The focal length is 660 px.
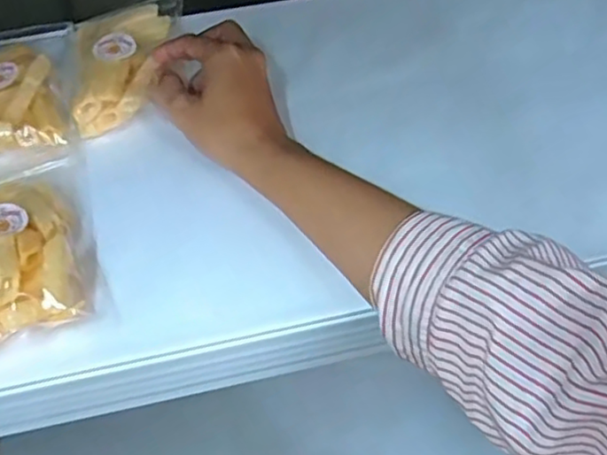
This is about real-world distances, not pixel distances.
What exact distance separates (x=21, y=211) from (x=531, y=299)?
0.886ft

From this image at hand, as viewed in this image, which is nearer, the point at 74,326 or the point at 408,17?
the point at 74,326

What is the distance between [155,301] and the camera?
0.386 metres

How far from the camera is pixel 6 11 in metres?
0.508

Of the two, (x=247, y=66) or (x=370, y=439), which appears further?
(x=370, y=439)

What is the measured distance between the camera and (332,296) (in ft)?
1.191

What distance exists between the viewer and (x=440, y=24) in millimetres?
523

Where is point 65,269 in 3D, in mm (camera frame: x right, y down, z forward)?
(-126, 22, 347)

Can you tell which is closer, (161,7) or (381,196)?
(381,196)

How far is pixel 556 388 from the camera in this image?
0.914ft

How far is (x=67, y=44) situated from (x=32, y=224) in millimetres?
194

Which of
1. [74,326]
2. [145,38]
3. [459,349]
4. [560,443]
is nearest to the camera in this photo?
[560,443]

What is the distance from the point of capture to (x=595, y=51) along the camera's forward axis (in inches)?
19.07

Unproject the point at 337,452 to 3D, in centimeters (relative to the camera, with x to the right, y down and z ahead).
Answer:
(4.0, 26.6, 77.6)

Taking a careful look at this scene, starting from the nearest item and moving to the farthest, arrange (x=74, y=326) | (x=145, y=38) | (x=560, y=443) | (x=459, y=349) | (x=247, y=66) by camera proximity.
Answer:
(x=560, y=443), (x=459, y=349), (x=74, y=326), (x=247, y=66), (x=145, y=38)

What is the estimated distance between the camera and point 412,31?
52.1cm

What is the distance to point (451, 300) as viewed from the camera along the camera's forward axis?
0.301m

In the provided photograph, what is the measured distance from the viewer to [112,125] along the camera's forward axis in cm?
44.0

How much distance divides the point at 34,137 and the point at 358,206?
0.213 meters

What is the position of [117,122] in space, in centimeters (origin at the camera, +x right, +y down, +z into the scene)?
(-12.5, -7.1, 44.0)

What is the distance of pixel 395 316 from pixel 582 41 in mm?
292

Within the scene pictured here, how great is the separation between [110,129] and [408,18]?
9.95 inches

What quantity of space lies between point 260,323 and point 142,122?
0.171 meters
